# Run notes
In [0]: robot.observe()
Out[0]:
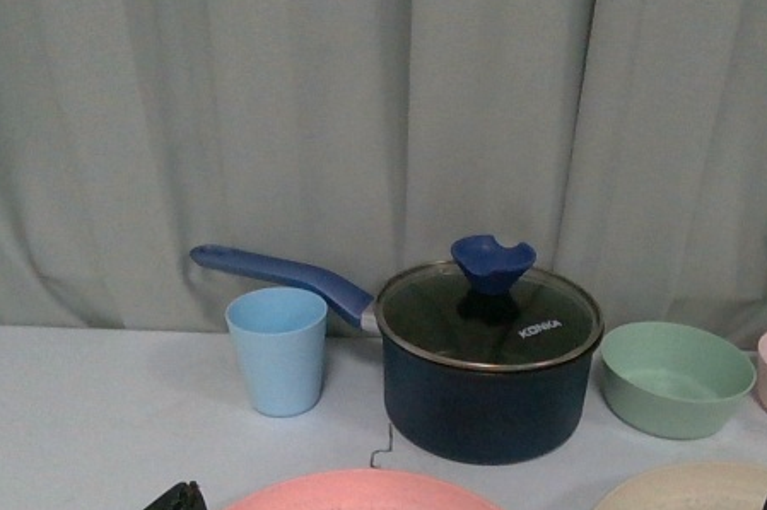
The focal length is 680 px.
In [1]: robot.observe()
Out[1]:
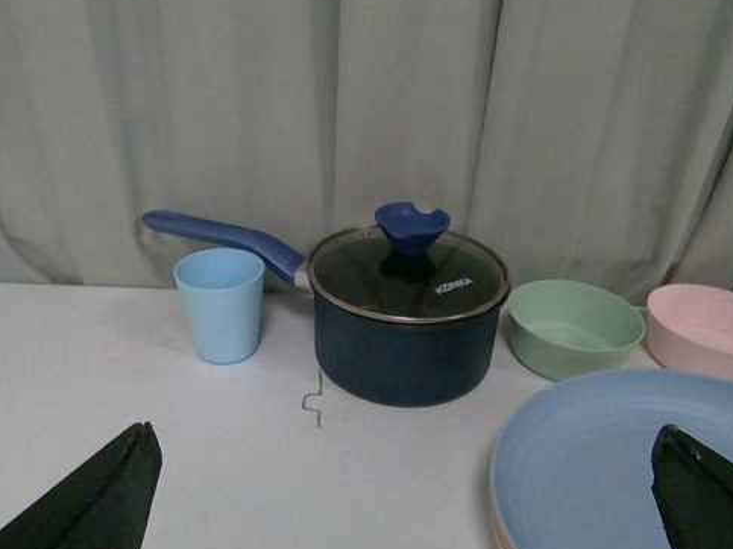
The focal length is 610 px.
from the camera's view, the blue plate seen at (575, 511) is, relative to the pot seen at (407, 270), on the right.
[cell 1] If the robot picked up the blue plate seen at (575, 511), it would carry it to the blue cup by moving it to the left in the frame.
